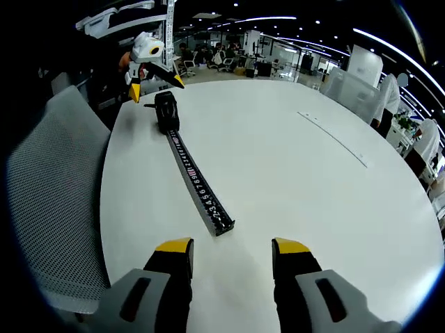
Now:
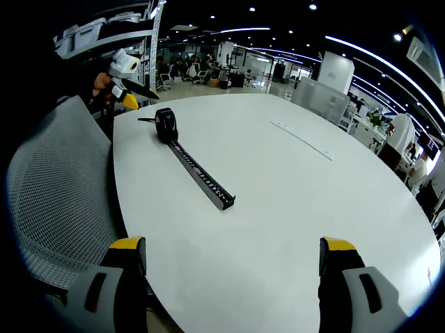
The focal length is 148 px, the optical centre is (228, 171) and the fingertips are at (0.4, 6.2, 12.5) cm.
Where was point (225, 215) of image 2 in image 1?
[218, 243]
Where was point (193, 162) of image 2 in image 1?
[189, 160]
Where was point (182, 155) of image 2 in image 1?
[179, 150]
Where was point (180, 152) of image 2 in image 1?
[177, 146]
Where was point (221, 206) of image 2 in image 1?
[213, 231]
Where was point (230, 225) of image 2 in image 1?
[224, 257]
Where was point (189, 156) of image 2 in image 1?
[186, 151]
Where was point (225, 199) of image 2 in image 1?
[222, 221]
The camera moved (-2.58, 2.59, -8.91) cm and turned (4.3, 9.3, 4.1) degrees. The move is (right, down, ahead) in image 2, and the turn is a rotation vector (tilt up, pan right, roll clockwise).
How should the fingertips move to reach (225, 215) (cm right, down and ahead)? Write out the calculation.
In image 1: (218, 243)
Lens distortion: too large to triangulate
Depth ≈ 24.2 cm
Right of the camera ≈ -0.5 cm
Down from the camera ≈ 7.4 cm
Offset = (right, down, depth) - fingertips = (-0.5, 7.4, 24.2) - (0.4, 6.2, 12.5) = (-0.9, 1.2, 11.7) cm
Would the fingertips close on that exact spot? no
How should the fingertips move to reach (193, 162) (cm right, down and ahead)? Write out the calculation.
In image 1: (189, 160)
Lens distortion: small
With the camera's turn undone = (189, 160) rotated by (-4.3, -9.3, -4.1) degrees = (162, 175)
Parallax in x = 162 - 193 = -31 px
Pixels from centre = 162 - 228 = -66 px
Depth = (focal length · move right - pixels from centre · move ahead) / parallax = (148 · (-2.58) - (-66) · (-8.91)) / (-31) = (-381.84 - 588.06) / (-31) = -969.9 / (-31) = 31.3 cm
Right of the camera = (x - centre x) · depth / focal length = (193 - 228) · 31.3 / 148 = -7.4 cm
Down from the camera = (y - centre y) · depth / focal length = (162 - 171) · 31.3 / 148 = -1.9 cm
Offset = (right, down, depth) - fingertips = (-7.4, -1.9, 31.3) - (0.4, 6.2, 12.5) = (-7.8, -8.1, 18.8) cm
Would the fingertips close on that exact spot? no
